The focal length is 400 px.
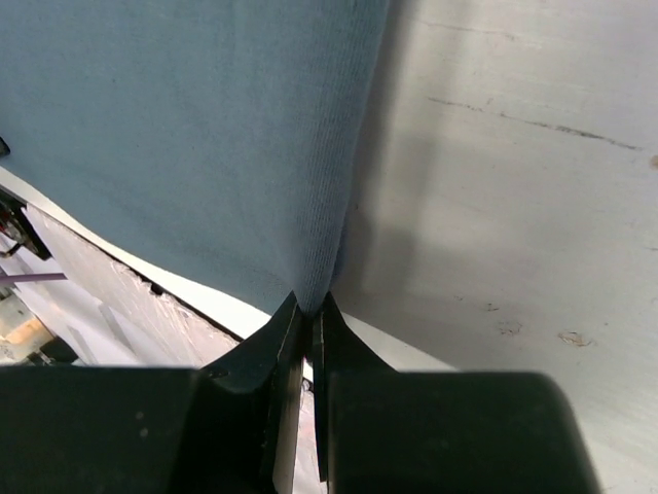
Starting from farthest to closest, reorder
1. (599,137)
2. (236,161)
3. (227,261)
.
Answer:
(227,261) > (236,161) > (599,137)

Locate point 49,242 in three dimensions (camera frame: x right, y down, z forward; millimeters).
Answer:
(-240, -9, 342)

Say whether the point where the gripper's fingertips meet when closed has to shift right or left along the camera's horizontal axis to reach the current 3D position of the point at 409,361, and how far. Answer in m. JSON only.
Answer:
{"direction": "right", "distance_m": 0.035}

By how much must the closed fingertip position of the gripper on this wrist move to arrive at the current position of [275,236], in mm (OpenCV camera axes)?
(-12, -22, -13)

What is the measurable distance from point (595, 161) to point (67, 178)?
0.258 m

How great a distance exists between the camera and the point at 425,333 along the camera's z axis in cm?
13.0

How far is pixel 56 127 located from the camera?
7.76 inches

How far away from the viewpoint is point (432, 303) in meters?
0.119

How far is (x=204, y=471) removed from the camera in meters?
0.036

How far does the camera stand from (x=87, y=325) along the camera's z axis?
589mm

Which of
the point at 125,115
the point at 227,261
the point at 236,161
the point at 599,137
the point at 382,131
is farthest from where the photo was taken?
the point at 227,261

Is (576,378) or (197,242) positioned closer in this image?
(576,378)

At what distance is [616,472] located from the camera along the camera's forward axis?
0.383 ft

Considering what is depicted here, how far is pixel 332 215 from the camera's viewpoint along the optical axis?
116mm

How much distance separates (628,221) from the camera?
7.5 centimetres

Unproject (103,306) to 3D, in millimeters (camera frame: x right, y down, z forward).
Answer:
(-258, 60, 456)

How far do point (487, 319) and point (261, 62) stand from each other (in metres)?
0.089

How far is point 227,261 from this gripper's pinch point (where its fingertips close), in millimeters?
50

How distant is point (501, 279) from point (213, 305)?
6.37 inches

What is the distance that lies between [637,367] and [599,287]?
0.95 inches

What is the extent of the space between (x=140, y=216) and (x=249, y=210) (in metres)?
0.094

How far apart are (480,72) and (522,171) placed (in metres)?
0.021

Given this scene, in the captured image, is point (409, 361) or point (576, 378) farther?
point (409, 361)

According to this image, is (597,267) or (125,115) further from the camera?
(125,115)

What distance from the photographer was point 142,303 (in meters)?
0.293

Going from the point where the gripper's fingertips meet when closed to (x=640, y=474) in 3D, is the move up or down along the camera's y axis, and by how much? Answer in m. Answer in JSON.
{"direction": "down", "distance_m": 0.045}

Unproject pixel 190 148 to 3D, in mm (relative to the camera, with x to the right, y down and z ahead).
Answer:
(-49, -37, 141)
